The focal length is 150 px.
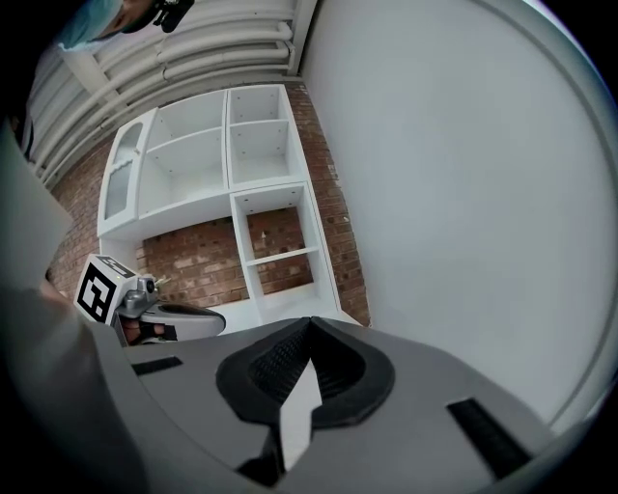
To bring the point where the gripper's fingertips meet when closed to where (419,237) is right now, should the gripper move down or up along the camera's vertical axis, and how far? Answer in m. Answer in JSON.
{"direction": "up", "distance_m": 0.080}

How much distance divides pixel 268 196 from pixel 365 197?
18.96 inches

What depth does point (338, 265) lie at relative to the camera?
0.869m

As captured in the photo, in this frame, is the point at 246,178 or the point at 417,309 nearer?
the point at 417,309

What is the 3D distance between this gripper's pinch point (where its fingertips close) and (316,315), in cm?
44.9

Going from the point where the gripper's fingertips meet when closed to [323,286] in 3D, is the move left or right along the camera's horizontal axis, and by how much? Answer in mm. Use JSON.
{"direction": "right", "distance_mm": 58}

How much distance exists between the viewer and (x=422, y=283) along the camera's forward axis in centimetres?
48.1

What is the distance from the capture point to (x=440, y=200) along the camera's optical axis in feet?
1.173

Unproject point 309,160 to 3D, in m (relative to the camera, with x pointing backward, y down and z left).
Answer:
(-0.888, -0.560, 0.010)

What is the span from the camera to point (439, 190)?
0.352 meters

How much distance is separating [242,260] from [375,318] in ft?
2.782

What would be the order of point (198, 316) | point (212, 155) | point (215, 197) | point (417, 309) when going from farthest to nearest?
point (212, 155) > point (417, 309) > point (215, 197) > point (198, 316)

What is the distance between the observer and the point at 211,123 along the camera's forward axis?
635 millimetres

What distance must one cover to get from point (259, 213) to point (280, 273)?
35.4 centimetres

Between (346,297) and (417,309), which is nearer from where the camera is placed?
(417,309)

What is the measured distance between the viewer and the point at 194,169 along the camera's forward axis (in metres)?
0.638

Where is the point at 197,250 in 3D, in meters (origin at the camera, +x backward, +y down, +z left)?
(-0.686, 0.028, 0.624)

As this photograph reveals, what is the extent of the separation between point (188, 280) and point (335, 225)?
915 mm

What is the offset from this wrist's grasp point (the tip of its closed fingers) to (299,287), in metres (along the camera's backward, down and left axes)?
(-0.619, 0.160, 0.050)

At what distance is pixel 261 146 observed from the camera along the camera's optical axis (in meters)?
0.660

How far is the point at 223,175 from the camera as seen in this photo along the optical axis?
1.520 feet

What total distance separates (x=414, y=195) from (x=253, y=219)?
30.12 inches

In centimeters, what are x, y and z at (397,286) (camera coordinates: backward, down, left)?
(-62.0, 19.3, -40.8)

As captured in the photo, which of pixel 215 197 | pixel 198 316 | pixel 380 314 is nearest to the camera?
pixel 198 316

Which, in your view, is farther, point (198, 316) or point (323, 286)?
point (323, 286)

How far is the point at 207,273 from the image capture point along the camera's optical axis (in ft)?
2.261

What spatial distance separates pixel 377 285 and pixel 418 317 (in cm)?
29.1
